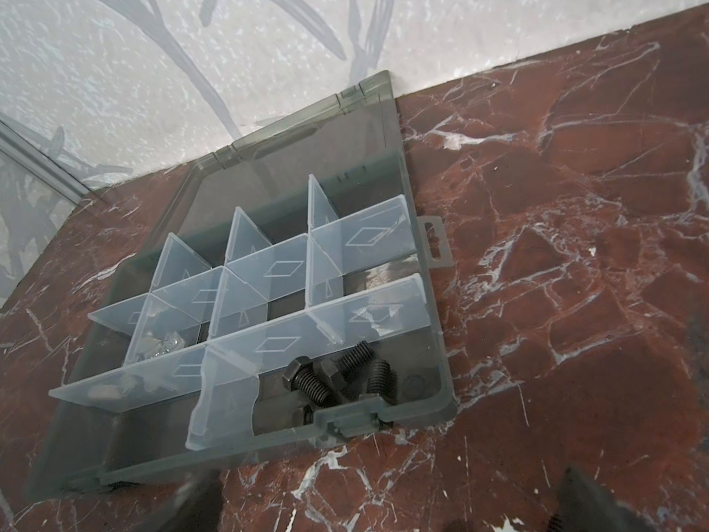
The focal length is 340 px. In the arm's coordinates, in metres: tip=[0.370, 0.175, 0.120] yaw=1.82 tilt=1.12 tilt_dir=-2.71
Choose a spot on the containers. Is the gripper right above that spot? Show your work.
Containers: pixel (276, 269)
Going straight down, the gripper lands at: (459, 515)
Gap right in the picture ≈ -0.117 m
Gap up in the picture ≈ 0.159 m
Picture right, in the arm's axes = (cos(yaw), sin(yaw)) = (cos(1.82), sin(1.82)) = (-0.247, 0.969)
Picture up, in the arm's axes = (-sin(yaw), cos(yaw)) = (-0.969, -0.247)
Move = gap right * picture right + gap up * picture up = -0.117 * (-0.247, 0.969) + 0.159 * (-0.969, -0.247) = (-0.125, -0.153) m
Target = tip + move = (0.370, 0.175) + (-0.125, -0.153) = (0.245, 0.022) m
Distance to move = sqrt((-0.125)^2 + (-0.153)^2) = 0.198 m
Lined up (within 0.02 m)? 0.198 >= 0.02, so no
